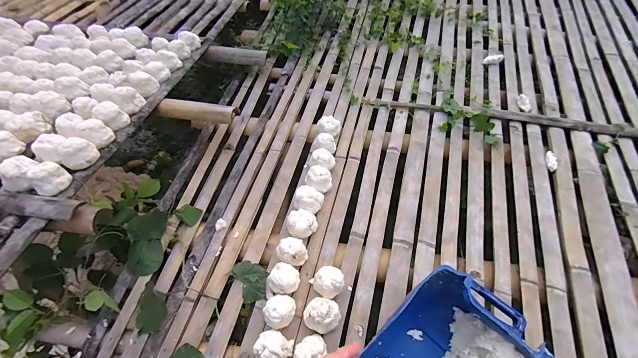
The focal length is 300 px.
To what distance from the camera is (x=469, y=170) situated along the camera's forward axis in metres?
0.875

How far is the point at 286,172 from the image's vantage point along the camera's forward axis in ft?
2.982

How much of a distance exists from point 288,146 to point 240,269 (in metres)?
0.414

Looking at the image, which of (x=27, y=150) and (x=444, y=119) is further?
(x=444, y=119)

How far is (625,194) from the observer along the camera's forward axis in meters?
0.795

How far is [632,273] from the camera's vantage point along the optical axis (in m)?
0.703

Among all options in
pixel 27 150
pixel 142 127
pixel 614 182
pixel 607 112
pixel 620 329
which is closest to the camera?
pixel 620 329

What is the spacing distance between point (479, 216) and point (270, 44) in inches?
39.97

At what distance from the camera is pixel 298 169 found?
90.8 cm

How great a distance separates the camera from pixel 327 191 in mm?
850

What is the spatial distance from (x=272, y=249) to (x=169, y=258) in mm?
255

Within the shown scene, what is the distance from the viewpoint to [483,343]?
1.845 feet

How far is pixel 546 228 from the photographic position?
0.763m

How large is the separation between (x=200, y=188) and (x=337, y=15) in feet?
3.159

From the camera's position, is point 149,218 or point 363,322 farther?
point 149,218

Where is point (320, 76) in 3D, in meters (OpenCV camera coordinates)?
(0.005, -0.394, 1.152)

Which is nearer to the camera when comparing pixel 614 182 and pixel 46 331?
pixel 46 331

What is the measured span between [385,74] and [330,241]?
0.692m

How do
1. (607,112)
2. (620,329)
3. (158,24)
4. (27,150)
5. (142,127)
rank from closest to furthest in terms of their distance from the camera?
(620,329), (27,150), (607,112), (158,24), (142,127)

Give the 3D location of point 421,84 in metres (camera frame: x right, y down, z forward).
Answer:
(0.371, -0.341, 1.085)

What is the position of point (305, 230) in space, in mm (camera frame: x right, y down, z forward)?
(-34, 127, 743)

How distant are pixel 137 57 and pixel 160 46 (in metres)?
0.089

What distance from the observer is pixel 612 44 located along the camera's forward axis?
3.740 feet
